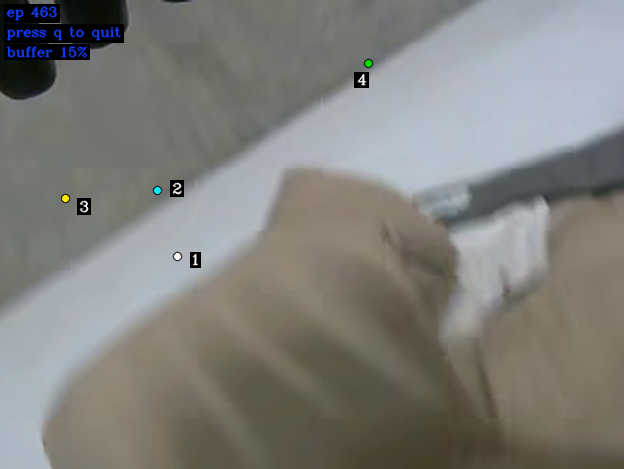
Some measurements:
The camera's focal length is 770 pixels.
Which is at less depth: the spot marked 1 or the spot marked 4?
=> spot marked 1
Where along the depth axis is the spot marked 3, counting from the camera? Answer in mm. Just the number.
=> 691
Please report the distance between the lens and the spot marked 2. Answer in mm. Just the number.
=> 723
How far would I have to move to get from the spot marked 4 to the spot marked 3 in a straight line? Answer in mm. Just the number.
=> 323
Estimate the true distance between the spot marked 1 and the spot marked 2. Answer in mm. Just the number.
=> 98
